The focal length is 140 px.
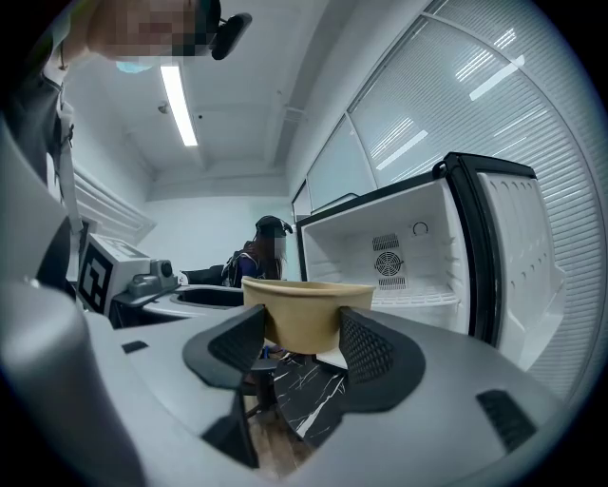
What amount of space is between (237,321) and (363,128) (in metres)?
1.41

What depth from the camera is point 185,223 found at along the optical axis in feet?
7.26

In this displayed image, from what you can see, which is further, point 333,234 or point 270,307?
point 333,234

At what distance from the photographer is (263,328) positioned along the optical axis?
90mm

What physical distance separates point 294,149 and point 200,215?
2155 millimetres

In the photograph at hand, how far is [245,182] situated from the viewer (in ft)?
9.03

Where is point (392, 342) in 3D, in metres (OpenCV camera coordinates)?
(0.035, 0.042, 0.044)

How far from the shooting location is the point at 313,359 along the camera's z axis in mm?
375

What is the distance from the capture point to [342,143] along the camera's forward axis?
1.25 meters

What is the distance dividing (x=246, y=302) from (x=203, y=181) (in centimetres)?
333.8

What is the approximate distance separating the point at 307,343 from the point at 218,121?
2.97 m

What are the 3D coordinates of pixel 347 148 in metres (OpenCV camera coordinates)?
(0.397, -0.846, 1.195)

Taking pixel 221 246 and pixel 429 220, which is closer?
pixel 429 220

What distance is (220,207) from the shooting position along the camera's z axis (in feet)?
8.16

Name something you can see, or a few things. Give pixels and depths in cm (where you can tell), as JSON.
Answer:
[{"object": "white shelf", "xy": [427, 301], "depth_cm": 28.7}, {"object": "fridge door", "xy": [526, 257]}]

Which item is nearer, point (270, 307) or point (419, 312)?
point (270, 307)

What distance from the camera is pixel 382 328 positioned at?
0.05m

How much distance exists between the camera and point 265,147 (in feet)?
8.53
